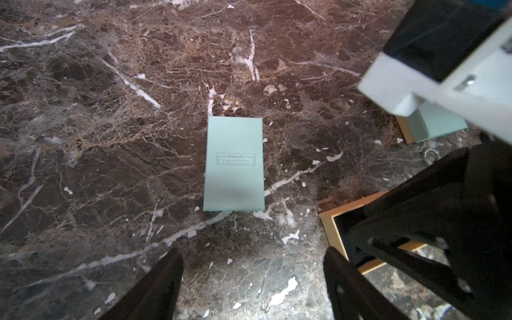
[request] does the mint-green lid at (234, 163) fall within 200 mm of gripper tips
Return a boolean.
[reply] True
